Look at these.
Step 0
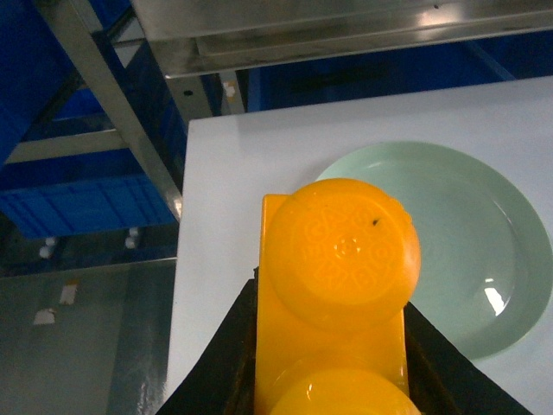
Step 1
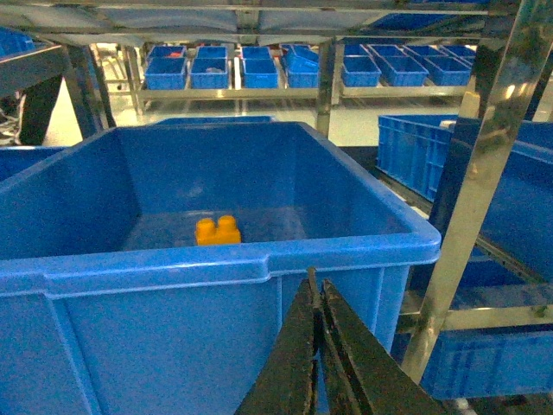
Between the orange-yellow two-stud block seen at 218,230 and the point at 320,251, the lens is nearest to the point at 320,251.
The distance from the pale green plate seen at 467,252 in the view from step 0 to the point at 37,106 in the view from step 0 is 62.4 centimeters.
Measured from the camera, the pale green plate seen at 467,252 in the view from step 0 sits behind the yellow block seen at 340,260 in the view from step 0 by 20.8 centimeters.
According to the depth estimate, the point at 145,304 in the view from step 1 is 21.0 centimeters from the camera.
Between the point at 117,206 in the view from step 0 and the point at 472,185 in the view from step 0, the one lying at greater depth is the point at 117,206 in the view from step 0.
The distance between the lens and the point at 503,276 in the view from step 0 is 25.7 centimeters.
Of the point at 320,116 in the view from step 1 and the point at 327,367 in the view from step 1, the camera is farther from the point at 320,116 in the view from step 1.
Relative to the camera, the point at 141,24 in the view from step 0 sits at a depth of 26.7 centimeters.
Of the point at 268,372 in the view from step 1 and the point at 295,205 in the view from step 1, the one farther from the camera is the point at 295,205 in the view from step 1.
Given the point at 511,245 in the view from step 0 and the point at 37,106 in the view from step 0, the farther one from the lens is the point at 37,106 in the view from step 0.
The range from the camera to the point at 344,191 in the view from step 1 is 38.3 centimeters.
